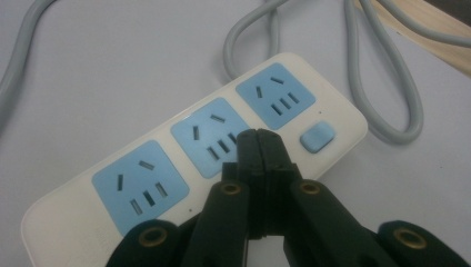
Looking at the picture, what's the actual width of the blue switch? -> 11 millimeters
